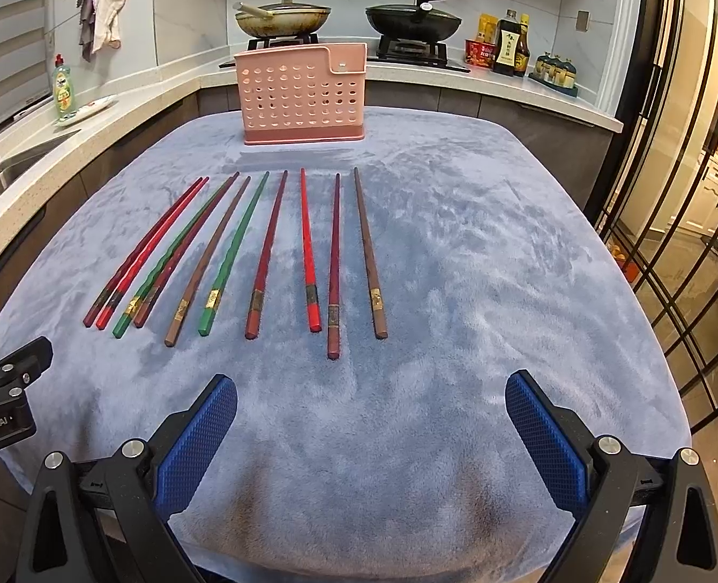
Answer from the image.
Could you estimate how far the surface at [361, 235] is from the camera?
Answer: Approximately 11.3 in
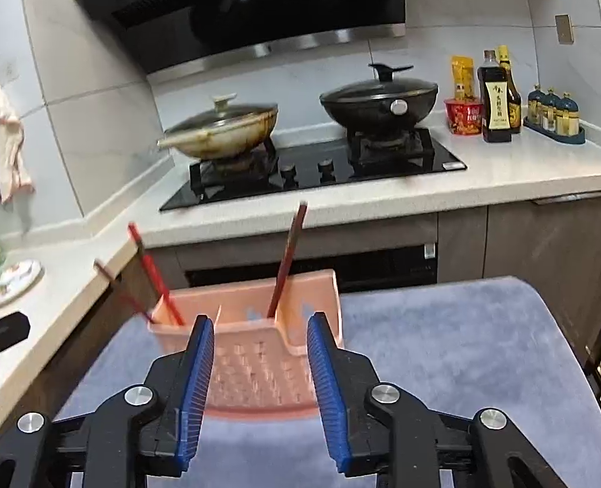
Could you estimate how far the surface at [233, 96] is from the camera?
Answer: Approximately 32.7 in
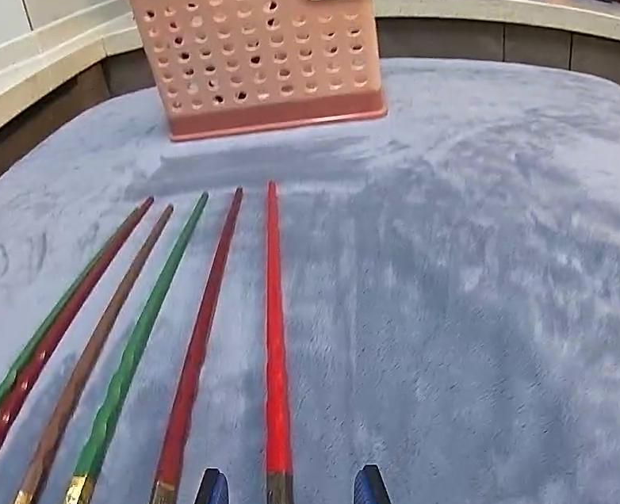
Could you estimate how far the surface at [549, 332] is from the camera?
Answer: Approximately 7.1 in
